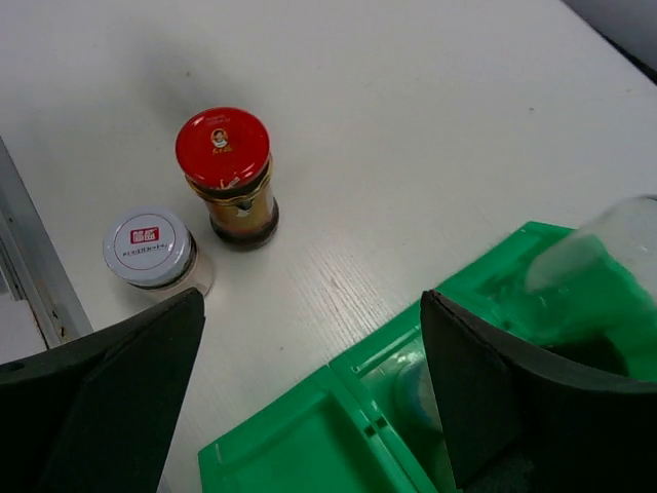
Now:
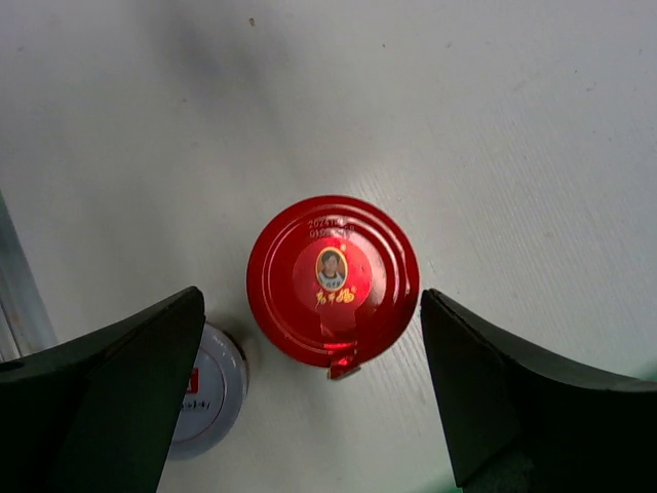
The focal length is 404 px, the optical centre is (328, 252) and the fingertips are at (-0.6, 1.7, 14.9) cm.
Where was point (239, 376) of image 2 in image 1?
[185, 233]
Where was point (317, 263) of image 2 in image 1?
[211, 136]
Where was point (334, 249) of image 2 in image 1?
[220, 129]
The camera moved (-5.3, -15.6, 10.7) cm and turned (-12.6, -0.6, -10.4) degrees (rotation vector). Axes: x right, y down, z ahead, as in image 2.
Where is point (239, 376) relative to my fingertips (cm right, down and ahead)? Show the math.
Same point in image 1: (185, 233)
Lens distortion: small
Without the rotation = (185, 233) rotated by (12.6, 0.6, 10.4) degrees = (198, 116)
Disparity in y = 116 - 376 = -260 px
Pixels from centre = 116 - 252 = -136 px
Depth = (focal length * move down - pixels from centre * move ahead) / disparity = (404 * (-15.6) - (-136) * 10.7) / (-260) = (-6302.4 - (-1455.2)) / (-260) = -4847.2 / (-260) = 18.6 cm
Right of the camera = (x - centre x) * depth / focal length = (239 - 328) * 18.6 / 404 = -4.1 cm
Down from the camera = (y - centre y) * depth / focal length = (376 - 252) * 18.6 / 404 = 5.7 cm
From the fingertips = (right, down, depth) - fingertips = (-4.1, 5.7, 18.6) - (-0.6, 1.7, 14.9) = (-3.5, 4.0, 3.7) cm
Is that point where the fingertips would close? no
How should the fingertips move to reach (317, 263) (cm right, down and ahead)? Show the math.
Same point in image 1: (211, 136)
Lens distortion: small
Without the rotation = (211, 136) rotated by (12.6, 0.6, 10.4) degrees = (238, 11)
Disparity in y = 11 - 263 = -252 px
Pixels from centre = 11 - 252 = -241 px
Depth = (focal length * move down - pixels from centre * move ahead) / disparity = (404 * (-15.6) - (-241) * 10.7) / (-252) = (-6302.4 - (-2578.7)) / (-252) = -3723.7 / (-252) = 14.8 cm
Right of the camera = (x - centre x) * depth / focal length = (317 - 328) * 14.8 / 404 = -0.4 cm
Down from the camera = (y - centre y) * depth / focal length = (263 - 252) * 14.8 / 404 = 0.4 cm
From the fingertips = (right, down, depth) - fingertips = (-0.4, 0.4, 14.8) - (-0.6, 1.7, 14.9) = (0.2, -1.3, -0.1) cm
Is that point where the fingertips would close? maybe
